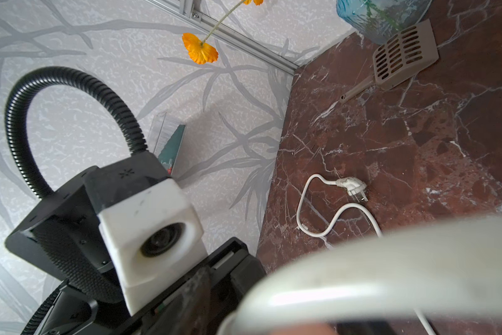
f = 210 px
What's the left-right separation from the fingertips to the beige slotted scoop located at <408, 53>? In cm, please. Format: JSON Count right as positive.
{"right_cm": 23.1}
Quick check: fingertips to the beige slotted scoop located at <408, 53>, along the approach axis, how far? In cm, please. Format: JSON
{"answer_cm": 32.9}
